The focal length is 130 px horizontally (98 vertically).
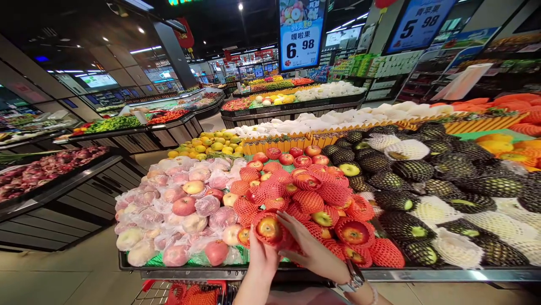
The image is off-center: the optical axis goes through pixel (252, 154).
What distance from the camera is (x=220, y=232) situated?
0.479 metres

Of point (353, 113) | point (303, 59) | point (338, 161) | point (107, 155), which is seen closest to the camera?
point (303, 59)

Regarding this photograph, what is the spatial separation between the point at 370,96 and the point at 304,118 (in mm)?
5333

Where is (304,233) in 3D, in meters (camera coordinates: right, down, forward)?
(0.110, 0.223, 0.283)

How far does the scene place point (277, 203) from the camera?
0.444m

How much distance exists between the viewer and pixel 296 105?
245.7 cm

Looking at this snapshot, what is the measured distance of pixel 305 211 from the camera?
398 millimetres

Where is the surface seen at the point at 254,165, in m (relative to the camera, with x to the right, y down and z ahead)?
(0.008, 0.071, 0.683)

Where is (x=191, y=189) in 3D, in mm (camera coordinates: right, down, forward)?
(-265, 201, 582)

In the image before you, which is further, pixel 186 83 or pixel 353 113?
pixel 353 113

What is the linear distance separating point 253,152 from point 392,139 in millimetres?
625

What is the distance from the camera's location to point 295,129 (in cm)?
87.6

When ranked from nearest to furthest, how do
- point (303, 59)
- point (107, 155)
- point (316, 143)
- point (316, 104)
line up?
point (303, 59) < point (316, 143) < point (107, 155) < point (316, 104)

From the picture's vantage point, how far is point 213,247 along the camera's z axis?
41.9 cm

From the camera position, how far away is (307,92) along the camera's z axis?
2468mm

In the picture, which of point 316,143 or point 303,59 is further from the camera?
point 316,143

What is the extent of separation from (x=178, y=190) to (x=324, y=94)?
2.884 m

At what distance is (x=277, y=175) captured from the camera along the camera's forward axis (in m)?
0.551

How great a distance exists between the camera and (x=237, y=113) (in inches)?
96.26

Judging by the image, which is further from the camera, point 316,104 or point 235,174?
point 316,104

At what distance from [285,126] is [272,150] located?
0.378 m

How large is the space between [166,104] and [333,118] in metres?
6.738

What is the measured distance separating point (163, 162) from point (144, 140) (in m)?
3.527
